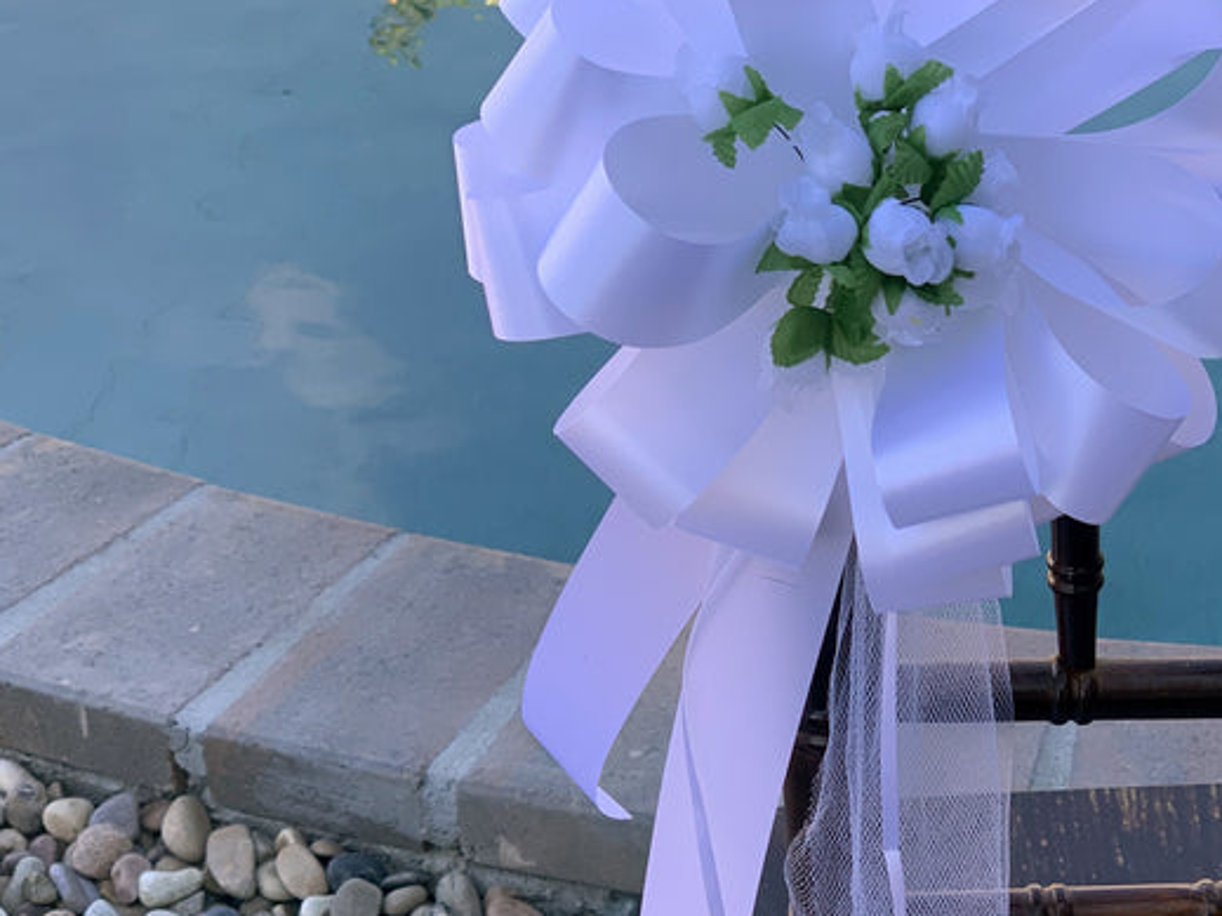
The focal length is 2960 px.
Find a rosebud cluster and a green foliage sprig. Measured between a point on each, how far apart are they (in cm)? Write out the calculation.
Rosebud cluster: pixel (877, 206), depth ~ 65.7 cm
Green foliage sprig: pixel (893, 177), depth ~ 65.7 cm
Offset in the image plane ~ 0.7 cm
Depth offset = 65.7 - 65.7 = 0.0 cm
Total distance = sqrt(offset in the image plane**2 + depth offset**2) = sqrt(0.7**2 + 0.0**2) = 0.7 cm
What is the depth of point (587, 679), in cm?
76.8
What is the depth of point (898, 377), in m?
0.683
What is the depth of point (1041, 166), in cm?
68.0
